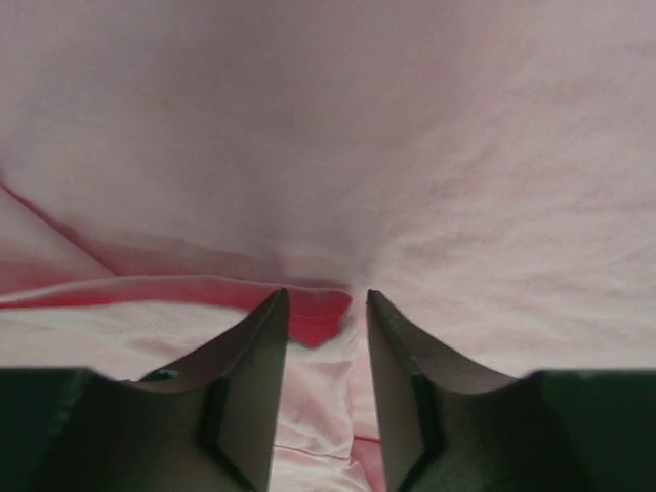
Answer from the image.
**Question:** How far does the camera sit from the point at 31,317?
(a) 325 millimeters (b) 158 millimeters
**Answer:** b

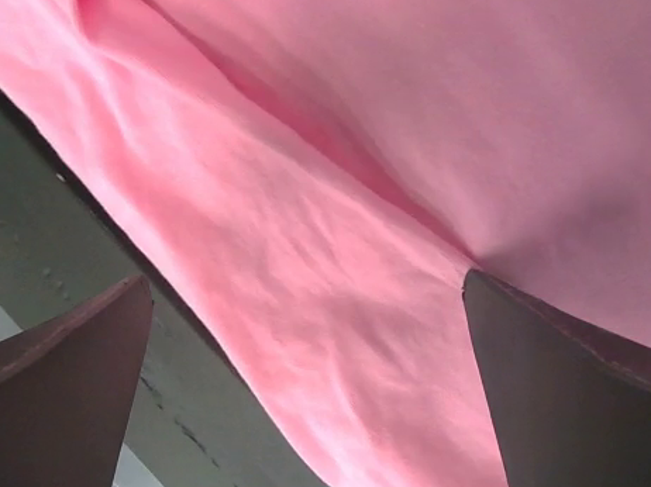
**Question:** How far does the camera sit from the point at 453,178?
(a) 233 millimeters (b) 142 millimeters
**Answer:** b

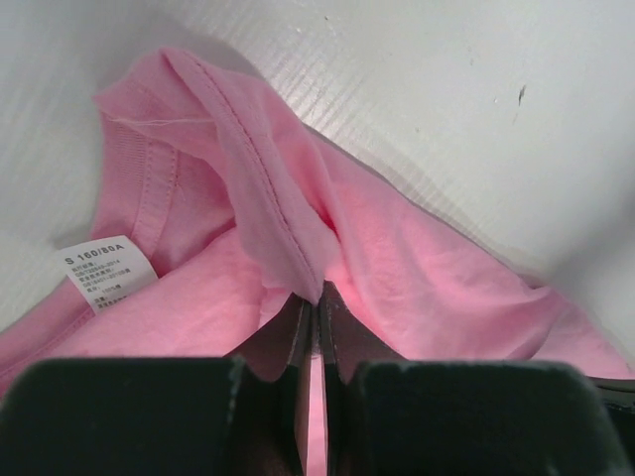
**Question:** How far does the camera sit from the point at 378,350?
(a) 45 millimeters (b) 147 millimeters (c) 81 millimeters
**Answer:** c

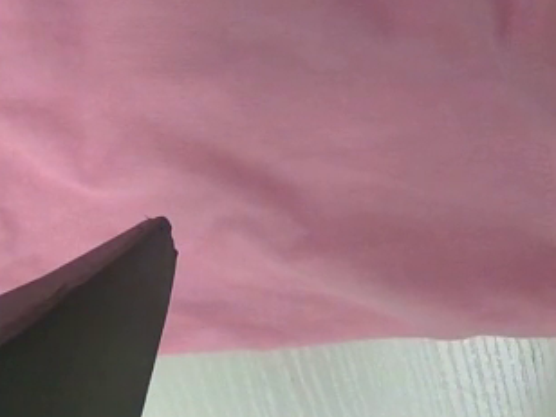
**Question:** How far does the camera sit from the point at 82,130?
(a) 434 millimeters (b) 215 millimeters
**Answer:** b

